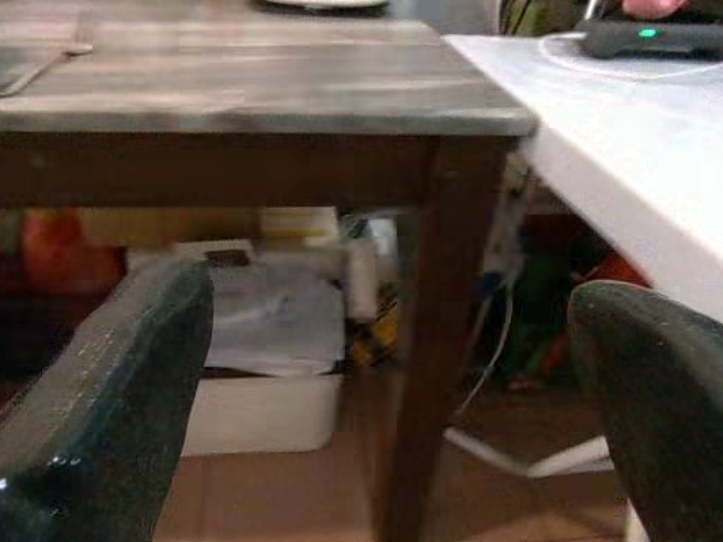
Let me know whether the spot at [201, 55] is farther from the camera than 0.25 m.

Yep.

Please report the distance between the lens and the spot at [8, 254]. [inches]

About 41.7 in from the camera.

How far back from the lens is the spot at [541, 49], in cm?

Approximately 65.2 cm.

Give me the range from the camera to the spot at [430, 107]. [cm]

The camera is 42.3 cm from the spot at [430, 107].

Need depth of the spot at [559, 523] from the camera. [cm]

About 92.6 cm from the camera.

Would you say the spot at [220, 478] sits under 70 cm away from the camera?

Nope.

